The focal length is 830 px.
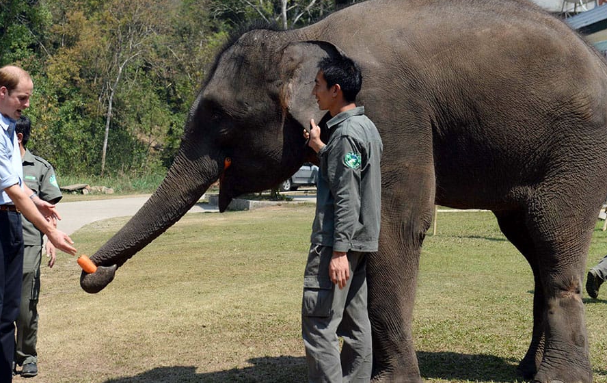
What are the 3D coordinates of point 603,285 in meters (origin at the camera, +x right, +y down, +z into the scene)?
(3.86, 1.21, 10.79)

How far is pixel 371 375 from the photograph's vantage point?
5717 millimetres

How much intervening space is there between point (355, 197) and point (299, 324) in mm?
3558

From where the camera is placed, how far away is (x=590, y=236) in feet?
20.6

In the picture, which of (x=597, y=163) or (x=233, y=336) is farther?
(x=233, y=336)

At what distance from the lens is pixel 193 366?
6753 mm

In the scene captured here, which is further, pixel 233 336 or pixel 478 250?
pixel 478 250

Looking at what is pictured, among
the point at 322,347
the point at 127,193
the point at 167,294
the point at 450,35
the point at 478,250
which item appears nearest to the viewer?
the point at 322,347

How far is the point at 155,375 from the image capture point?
6495mm

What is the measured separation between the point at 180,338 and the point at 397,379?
2730 millimetres

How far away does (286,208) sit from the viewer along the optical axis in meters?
23.3

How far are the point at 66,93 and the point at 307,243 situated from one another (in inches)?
1048

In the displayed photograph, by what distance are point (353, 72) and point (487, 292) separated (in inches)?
223

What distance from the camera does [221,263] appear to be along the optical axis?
12.8 meters

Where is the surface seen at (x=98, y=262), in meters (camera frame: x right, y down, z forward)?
(-1.43, 0.50, 5.79)

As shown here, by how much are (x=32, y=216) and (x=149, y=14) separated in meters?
34.3

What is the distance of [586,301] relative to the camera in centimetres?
969

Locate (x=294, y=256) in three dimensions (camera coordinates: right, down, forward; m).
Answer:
(-0.15, 1.03, 13.21)

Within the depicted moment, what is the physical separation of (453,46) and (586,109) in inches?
41.3

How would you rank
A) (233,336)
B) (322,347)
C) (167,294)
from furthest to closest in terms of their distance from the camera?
(167,294) → (233,336) → (322,347)

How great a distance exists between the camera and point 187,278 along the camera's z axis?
11494 mm

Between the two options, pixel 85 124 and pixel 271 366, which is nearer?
pixel 271 366

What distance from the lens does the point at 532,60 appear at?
5.83 m
